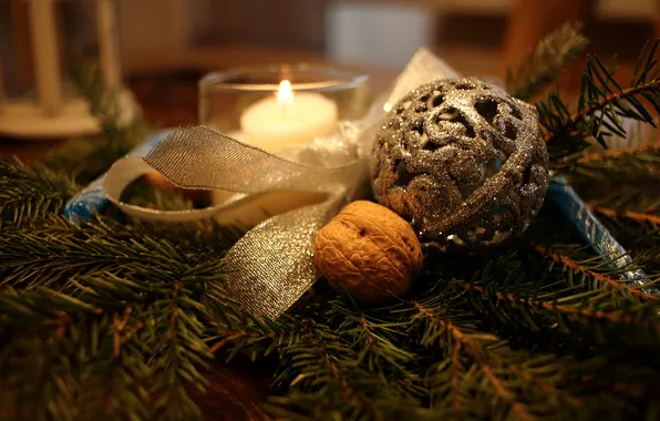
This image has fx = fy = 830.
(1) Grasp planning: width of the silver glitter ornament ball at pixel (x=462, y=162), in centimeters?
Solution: It's about 6.0cm across.
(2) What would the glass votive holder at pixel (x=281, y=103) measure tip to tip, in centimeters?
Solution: About 7.2cm, I think.
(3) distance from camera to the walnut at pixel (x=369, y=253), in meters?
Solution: Depth: 0.273m.
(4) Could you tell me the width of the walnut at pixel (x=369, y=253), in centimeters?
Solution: Looks like 3.5cm.
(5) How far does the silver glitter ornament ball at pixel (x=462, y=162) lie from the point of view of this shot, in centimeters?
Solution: It's 27.8cm away.
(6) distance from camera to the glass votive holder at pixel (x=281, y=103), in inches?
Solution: Close to 13.8in.
